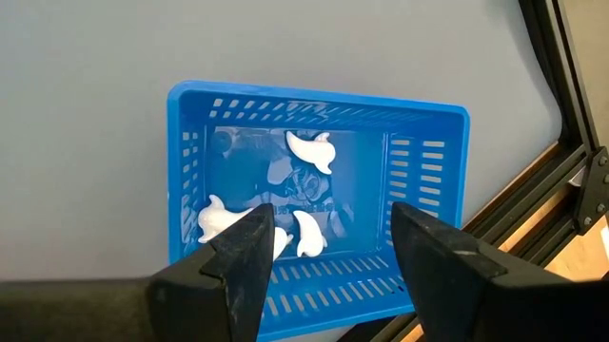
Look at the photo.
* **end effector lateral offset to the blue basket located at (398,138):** 5.4 centimeters right
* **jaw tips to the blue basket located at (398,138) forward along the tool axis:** 10.9 centimeters
